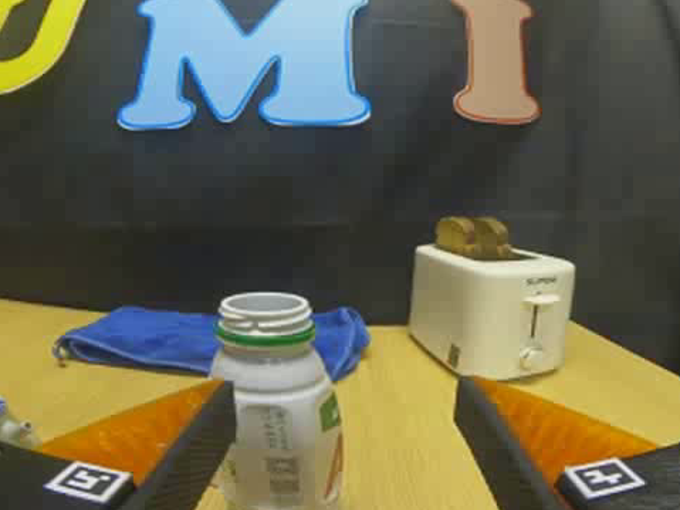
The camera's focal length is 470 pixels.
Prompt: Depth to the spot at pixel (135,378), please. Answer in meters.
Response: 0.426

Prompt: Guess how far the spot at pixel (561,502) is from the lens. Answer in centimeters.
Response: 7.2

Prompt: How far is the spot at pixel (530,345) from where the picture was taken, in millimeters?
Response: 434

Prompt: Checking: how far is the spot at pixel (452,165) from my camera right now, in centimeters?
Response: 64.1

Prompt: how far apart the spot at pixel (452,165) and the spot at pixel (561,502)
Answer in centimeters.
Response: 61.4

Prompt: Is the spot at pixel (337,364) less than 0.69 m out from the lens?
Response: yes

